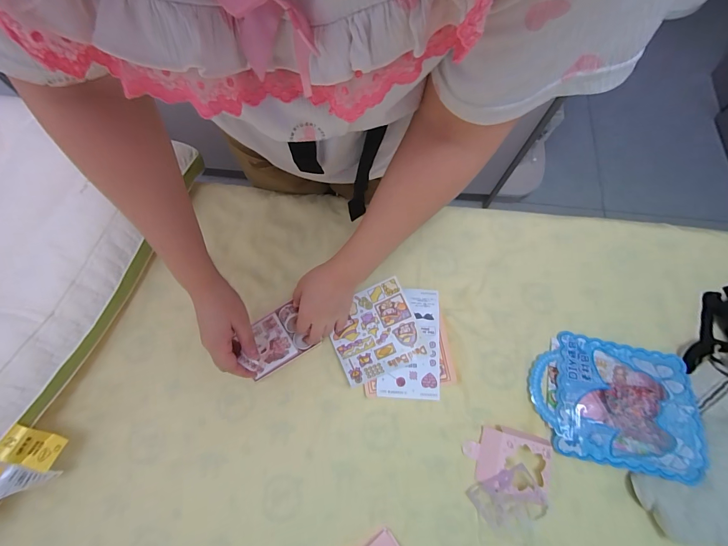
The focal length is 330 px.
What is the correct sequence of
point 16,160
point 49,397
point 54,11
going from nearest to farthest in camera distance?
point 54,11, point 49,397, point 16,160

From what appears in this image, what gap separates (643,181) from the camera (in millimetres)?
1263

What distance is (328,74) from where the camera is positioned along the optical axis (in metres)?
0.211

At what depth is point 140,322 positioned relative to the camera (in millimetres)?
563

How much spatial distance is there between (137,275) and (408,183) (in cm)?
47.4

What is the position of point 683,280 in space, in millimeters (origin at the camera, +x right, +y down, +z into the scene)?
(579, 13, 607)

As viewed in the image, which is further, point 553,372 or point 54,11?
point 553,372

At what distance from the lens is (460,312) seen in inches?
22.59

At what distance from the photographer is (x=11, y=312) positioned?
1.514 feet

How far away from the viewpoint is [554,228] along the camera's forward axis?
638 millimetres

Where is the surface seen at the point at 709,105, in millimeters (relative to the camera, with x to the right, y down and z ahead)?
(1402, -678, 1356)

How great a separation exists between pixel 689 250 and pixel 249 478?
865 millimetres

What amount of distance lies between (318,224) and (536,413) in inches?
19.00

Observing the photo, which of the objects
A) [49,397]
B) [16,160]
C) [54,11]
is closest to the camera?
[54,11]

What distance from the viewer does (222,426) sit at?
0.517 metres

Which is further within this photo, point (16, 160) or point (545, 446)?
point (16, 160)

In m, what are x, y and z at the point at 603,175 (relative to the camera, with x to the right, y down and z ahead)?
(0.951, -0.387, 1.328)

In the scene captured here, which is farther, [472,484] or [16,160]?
[16,160]

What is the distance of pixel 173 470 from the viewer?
501 mm

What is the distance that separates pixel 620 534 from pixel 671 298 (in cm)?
38.7

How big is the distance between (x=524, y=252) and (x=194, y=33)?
59.3 cm

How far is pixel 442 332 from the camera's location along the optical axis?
553mm

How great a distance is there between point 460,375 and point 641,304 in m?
0.343
